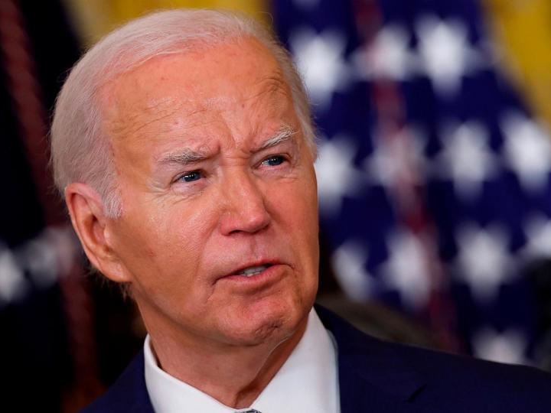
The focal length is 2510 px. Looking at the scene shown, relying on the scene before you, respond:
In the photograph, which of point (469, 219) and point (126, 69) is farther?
point (469, 219)

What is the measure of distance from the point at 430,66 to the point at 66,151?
3.70 metres

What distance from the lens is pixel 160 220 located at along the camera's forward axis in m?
4.64

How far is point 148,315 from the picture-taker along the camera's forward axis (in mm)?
5031

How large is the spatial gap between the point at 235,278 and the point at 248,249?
7 centimetres

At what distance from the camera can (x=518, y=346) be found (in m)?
8.56

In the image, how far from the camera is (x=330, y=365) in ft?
16.4

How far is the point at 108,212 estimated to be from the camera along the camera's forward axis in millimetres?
4844

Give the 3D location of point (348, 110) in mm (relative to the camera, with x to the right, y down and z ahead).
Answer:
(251, -329, 8599)

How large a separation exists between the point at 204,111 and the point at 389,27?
13.0 feet

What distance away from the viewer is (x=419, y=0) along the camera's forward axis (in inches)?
335

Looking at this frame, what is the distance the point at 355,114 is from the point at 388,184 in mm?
270

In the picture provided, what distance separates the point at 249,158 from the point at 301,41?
4061 mm

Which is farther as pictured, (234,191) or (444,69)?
(444,69)

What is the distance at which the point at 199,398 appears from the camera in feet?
15.9

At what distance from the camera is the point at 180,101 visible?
4.58 m

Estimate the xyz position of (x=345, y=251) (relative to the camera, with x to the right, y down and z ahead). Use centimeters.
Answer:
(24, 15, 867)

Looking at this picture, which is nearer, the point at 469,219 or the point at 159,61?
the point at 159,61

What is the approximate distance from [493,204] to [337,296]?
1.43 m

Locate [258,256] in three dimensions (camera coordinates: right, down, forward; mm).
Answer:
(-31, 90, 4501)

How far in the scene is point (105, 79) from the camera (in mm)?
4758
